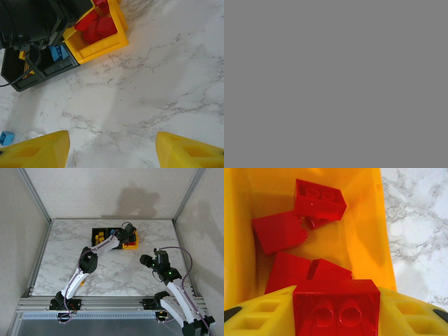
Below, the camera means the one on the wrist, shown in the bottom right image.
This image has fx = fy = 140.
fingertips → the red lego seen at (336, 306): 21 mm
